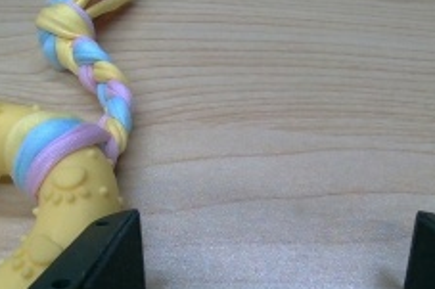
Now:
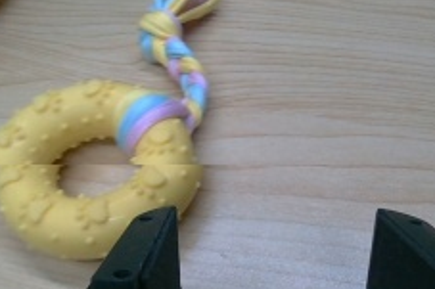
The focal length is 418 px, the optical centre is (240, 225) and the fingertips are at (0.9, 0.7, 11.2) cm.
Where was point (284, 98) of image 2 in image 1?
[229, 107]
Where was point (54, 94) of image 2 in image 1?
out of view
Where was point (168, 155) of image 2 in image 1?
[82, 203]
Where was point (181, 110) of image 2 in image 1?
[96, 135]
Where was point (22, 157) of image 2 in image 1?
out of view
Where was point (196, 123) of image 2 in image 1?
[120, 148]
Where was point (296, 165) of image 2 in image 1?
[251, 194]
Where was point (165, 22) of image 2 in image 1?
[70, 17]
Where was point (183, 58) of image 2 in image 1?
[96, 63]
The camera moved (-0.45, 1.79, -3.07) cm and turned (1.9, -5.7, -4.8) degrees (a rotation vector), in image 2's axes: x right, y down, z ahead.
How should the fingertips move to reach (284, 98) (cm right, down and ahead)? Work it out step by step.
In image 1: (229, 107)
Lens distortion: small
Corrected for the turn = (229, 107) rotated by (-1.9, 5.7, 4.8) degrees = (280, 123)
Shift in y = 123 - 98 = 25 px
Pixels from centre = 123 - 225 = -102 px
Depth = (focal length * move down - pixels from centre * move ahead) / shift = (418 * 1.79 - (-102) * (-3.07)) / 25 = (748.22 - 313.14) / 25 = 435.08 / 25 = 17.4 cm
Right of the camera = (x - centre x) * depth / focal length = (284 - 240) * 17.4 / 418 = 1.8 cm
Down from the camera = (y - centre y) * depth / focal length = (98 - 225) * 17.4 / 418 = -5.3 cm
Offset = (right, down, depth) - fingertips = (1.8, -5.3, 17.4) - (0.9, 0.7, 11.2) = (0.9, -6.0, 6.2) cm
Between the fingers? no
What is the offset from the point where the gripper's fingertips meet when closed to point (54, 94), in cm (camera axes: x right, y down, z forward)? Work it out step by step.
In image 1: out of view, so can't triangulate
Depth: about 14.6 cm
Right of the camera = (x - centre x) * depth / focal length = (54 - 240) * 14.6 / 418 = -6.5 cm
Down from the camera = (y - centre y) * depth / focal length = (94 - 225) * 14.6 / 418 = -4.6 cm
Offset = (right, down, depth) - fingertips = (-6.5, -4.6, 14.6) - (0.9, 0.7, 11.2) = (-7.4, -5.3, 3.4) cm
Between the fingers? no
